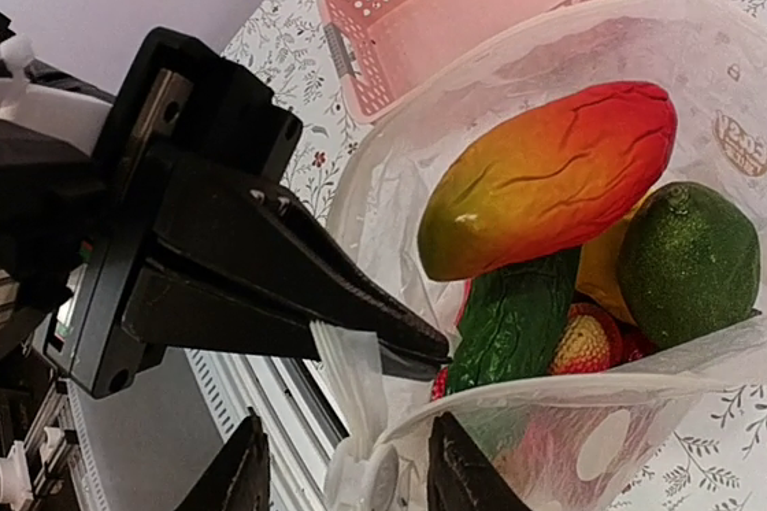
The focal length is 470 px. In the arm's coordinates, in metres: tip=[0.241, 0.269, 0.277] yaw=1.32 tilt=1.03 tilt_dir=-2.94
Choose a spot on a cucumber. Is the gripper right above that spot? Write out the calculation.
Cucumber: at (512, 321)
Going straight down, the gripper lands at: (565, 391)
Offset right in the picture ≈ 0.020 m (measured parallel to the ground, though from here the point appears left of the landing spot)
Offset up in the picture ≈ 0.031 m
Picture right, in the arm's axes = (cos(yaw), sin(yaw)) = (cos(1.32), sin(1.32)) = (0.248, 0.969)
Picture up, in the arm's axes = (-sin(yaw), cos(yaw)) = (-0.969, 0.248)
Move = offset right * picture right + offset up * picture up = 0.020 * (0.248, 0.969) + 0.031 * (-0.969, 0.248) = (-0.025, 0.027) m
New position = tip + move = (0.241, 0.269) + (-0.025, 0.027) = (0.216, 0.296) m
Distance to move = sqrt((-0.025)^2 + 0.027^2) = 0.037 m
Lined up (within 0.02 m)? 0.037 >= 0.02, so no
